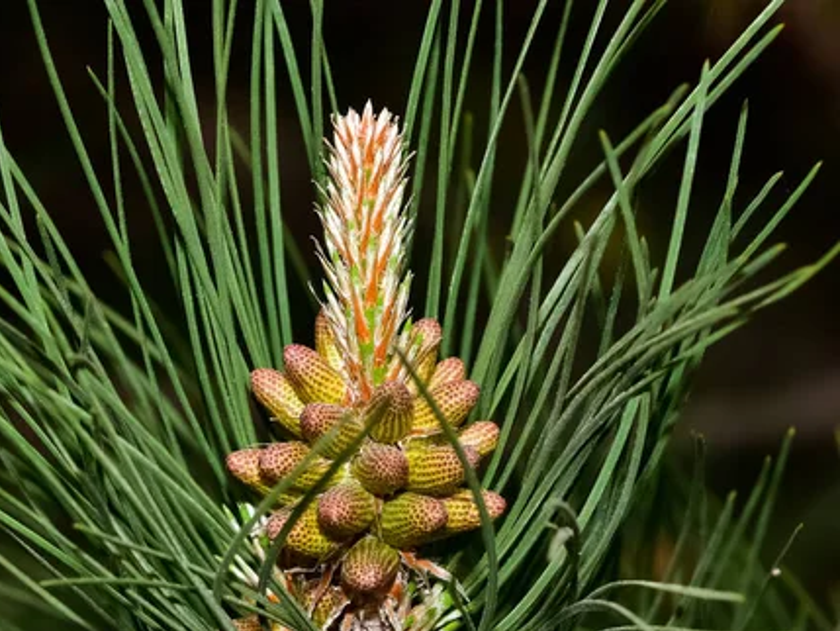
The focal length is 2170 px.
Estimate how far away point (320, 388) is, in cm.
35.6
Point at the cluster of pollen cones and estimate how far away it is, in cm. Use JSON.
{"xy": [365, 426], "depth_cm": 32.6}
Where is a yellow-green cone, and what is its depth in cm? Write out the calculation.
Position in the image: (437, 467)
Edge pixels: (408, 473), (480, 459)
Span in pixels = √((480 - 408)² + (473 - 459)²) = 73 px
Actual span ≈ 1.2 cm
Distance from the camera = focal length · actual span / span in pixels = 2170 · 1.2 / 73 = 35.7 cm
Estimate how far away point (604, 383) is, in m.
0.336
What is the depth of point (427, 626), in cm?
36.3
